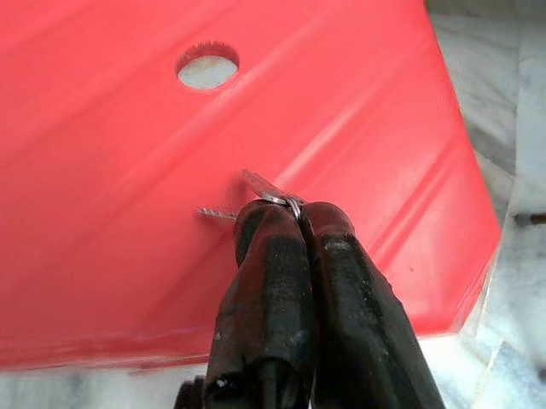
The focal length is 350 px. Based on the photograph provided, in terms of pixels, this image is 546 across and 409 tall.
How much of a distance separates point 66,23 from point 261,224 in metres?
0.151

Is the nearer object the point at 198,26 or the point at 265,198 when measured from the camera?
the point at 265,198

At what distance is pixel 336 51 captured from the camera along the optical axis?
0.559 ft

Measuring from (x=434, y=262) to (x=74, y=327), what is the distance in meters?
0.135

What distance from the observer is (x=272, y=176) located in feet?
0.451

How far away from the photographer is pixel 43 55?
0.152m

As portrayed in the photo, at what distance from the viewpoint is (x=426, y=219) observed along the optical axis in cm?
14.3

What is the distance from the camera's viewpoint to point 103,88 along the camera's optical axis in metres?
0.149

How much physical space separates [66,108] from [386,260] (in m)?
0.145

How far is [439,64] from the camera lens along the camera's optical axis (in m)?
0.181

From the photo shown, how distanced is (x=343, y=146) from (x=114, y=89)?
0.102 m

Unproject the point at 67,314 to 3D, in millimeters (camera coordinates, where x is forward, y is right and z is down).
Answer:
(116, -68, 38)

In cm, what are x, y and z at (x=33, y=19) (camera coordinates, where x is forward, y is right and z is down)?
(15.8, -10.8, -8.4)

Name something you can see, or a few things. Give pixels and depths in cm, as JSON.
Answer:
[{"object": "red stool", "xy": [128, 169], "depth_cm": 13.4}]

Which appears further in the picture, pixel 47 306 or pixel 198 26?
pixel 198 26

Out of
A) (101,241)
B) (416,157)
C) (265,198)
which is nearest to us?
(265,198)

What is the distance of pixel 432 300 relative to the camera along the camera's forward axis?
134 millimetres

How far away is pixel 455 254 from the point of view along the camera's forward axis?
142mm
